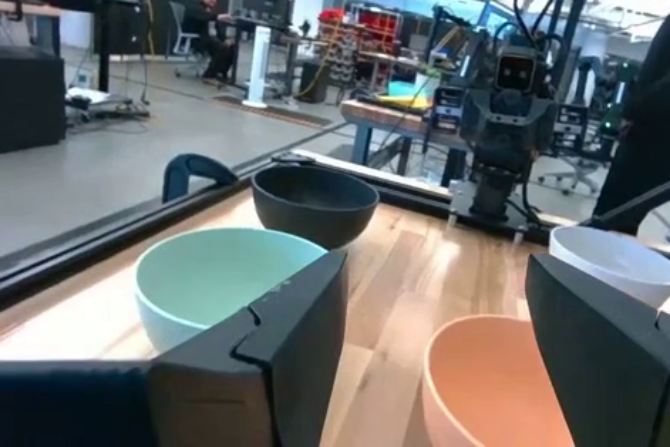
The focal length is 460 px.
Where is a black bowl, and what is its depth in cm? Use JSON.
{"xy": [298, 212], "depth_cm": 48.4}
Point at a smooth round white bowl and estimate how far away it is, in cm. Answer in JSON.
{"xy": [608, 255], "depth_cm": 60.9}
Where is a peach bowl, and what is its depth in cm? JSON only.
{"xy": [491, 405], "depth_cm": 33.6}
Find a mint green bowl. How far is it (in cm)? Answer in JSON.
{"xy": [206, 269], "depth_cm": 38.3}
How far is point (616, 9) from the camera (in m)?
4.152
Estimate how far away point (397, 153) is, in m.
2.934
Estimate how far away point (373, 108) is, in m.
1.805
